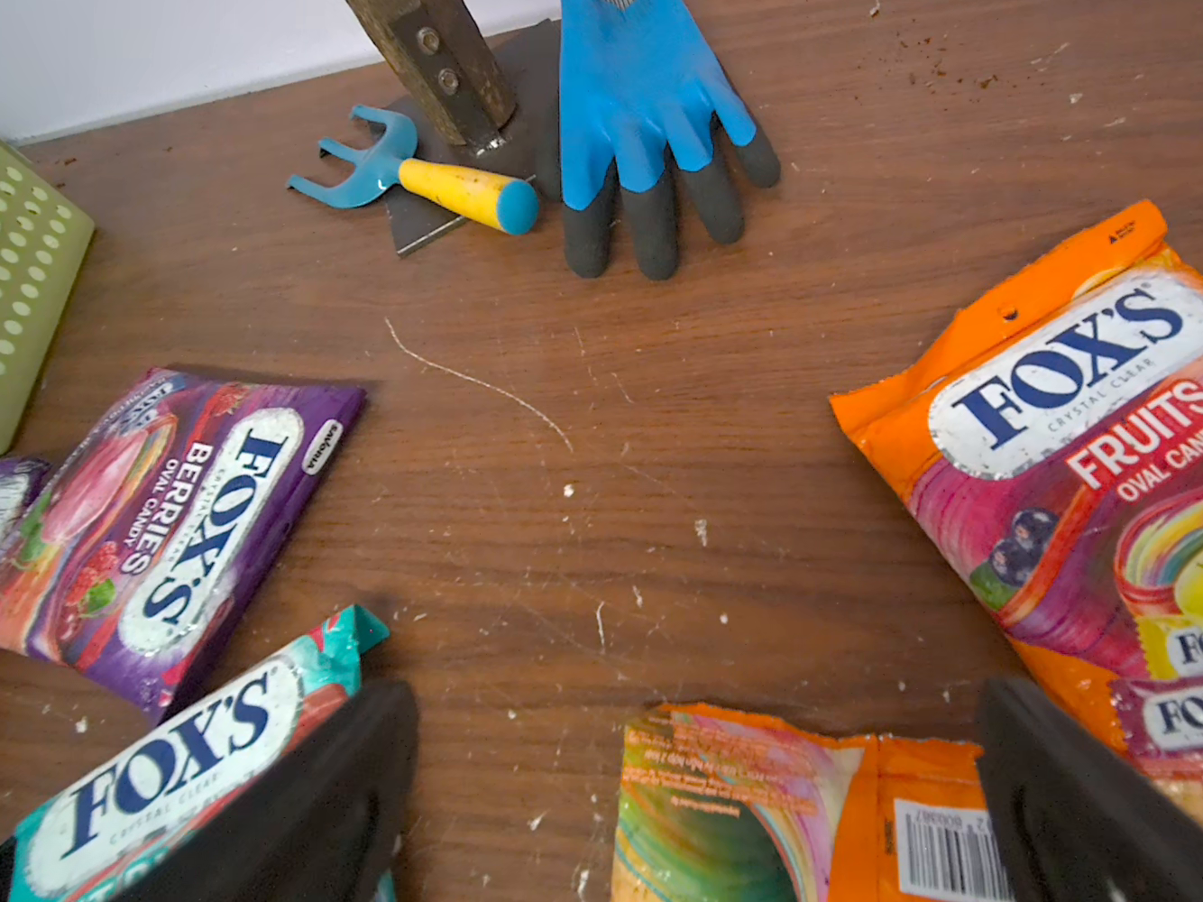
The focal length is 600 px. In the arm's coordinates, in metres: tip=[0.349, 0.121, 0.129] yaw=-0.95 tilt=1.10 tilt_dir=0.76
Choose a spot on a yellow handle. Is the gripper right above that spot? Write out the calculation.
Yellow handle: pixel (489, 197)
Spot straight below the gripper: (761, 771)
Error right in the image ≈ -0.113 m
Error up in the image ≈ 0.228 m
Image right, in the arm's axes = (cos(yaw), sin(yaw)) = (cos(-0.95), sin(-0.95)) = (0.582, -0.813)
Image up, in the arm's axes = (-sin(yaw), cos(yaw)) = (0.813, 0.582)
Move = error right × image right + error up × image up = -0.113 × (0.582, -0.813) + 0.228 × (0.813, 0.582) = (0.120, 0.225) m
New position = tip + move = (0.349, 0.121) + (0.120, 0.225) = (0.469, 0.346) m
Length of the move = √(0.120² + 0.225²) = 0.255 m
Lined up (within 0.02 m)? 0.255 ≥ 0.02, so no
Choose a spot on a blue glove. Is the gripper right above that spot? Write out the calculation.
Blue glove: pixel (645, 91)
Spot straight below the gripper: (761, 771)
Error right in the image ≈ -0.035 m
Error up in the image ≈ 0.290 m
Image right, in the arm's axes = (cos(yaw), sin(yaw)) = (cos(-0.95), sin(-0.95)) = (0.582, -0.813)
Image up, in the arm's axes = (-sin(yaw), cos(yaw)) = (0.813, 0.582)
Move = error right × image right + error up × image up = -0.035 × (0.582, -0.813) + 0.290 × (0.813, 0.582) = (0.215, 0.197) m
New position = tip + move = (0.349, 0.121) + (0.215, 0.197) = (0.564, 0.318) m
Length of the move = √(0.215² + 0.197²) = 0.292 m
Lined up (within 0.02 m)? 0.292 ≥ 0.02, so no
